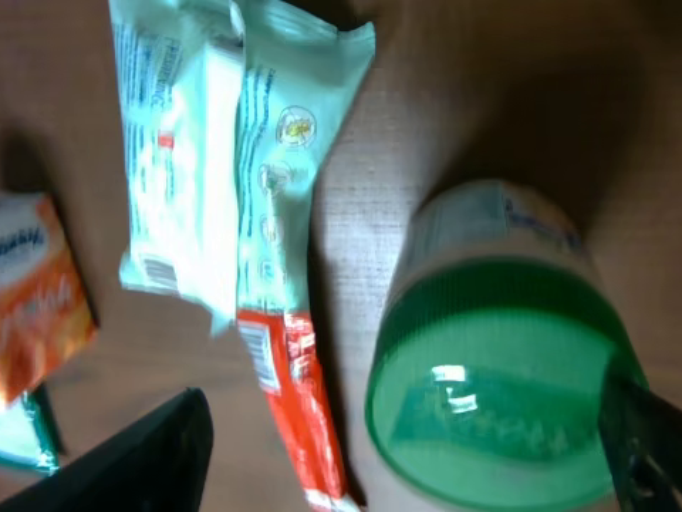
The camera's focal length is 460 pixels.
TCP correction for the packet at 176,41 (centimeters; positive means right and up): [-6.3, 7.2]
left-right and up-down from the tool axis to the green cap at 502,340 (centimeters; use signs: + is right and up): [2.2, 1.6]
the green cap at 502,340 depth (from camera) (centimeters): 9.5
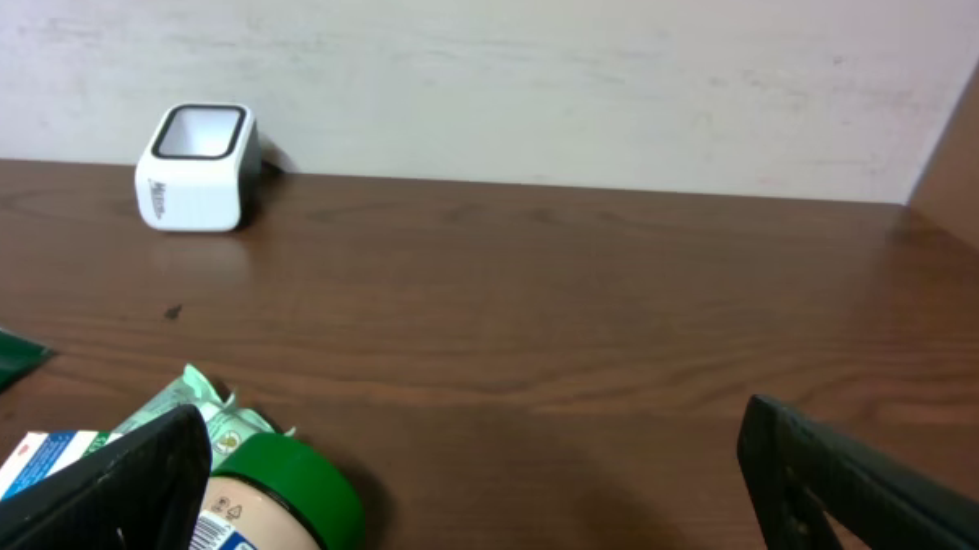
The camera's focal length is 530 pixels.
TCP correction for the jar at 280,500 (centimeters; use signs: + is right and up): [-6.9, -9.3]
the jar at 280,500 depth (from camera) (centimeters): 19.5
